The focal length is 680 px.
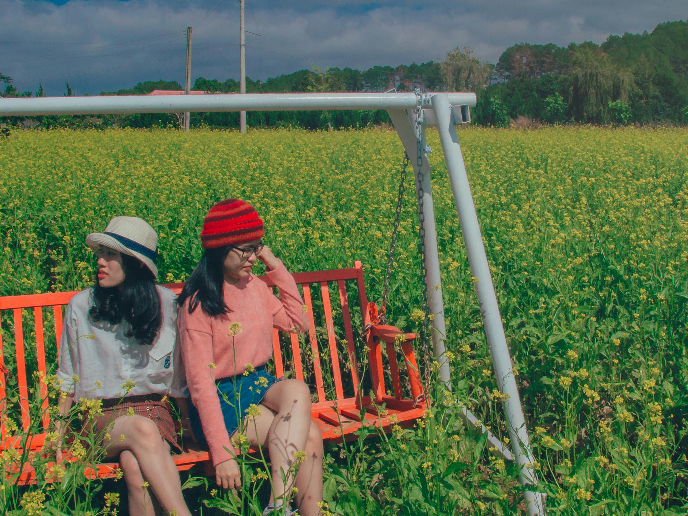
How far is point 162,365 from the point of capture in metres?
3.10

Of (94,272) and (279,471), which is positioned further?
(94,272)

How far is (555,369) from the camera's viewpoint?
11.5 ft

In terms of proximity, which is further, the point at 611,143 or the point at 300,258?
the point at 611,143

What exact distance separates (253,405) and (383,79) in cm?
4787

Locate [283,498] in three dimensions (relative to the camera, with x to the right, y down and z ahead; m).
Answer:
(-0.16, 0.65, 1.87)

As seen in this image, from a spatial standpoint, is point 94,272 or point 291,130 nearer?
point 94,272

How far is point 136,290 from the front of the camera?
10.1 feet

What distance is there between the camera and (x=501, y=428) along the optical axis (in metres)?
3.31

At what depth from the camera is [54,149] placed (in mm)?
15972

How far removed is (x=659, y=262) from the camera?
4.31 meters

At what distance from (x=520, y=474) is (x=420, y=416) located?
31.3 inches

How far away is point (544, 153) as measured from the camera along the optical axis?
14131 mm

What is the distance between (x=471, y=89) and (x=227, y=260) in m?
57.5

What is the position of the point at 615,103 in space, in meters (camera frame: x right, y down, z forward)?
(16.92, -9.67, 40.56)

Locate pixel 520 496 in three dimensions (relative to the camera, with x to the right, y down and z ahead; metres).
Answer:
(0.66, 0.89, 2.48)

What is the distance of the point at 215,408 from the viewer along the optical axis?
2.71m

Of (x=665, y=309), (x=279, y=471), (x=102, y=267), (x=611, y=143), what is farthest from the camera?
(x=611, y=143)

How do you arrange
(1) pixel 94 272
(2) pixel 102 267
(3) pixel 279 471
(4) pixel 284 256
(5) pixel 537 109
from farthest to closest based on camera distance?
(5) pixel 537 109
(1) pixel 94 272
(4) pixel 284 256
(2) pixel 102 267
(3) pixel 279 471

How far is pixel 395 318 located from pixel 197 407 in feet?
5.77

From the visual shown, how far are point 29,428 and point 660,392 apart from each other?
2527 millimetres

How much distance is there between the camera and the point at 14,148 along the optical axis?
1615 cm

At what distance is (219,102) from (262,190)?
18.2 ft
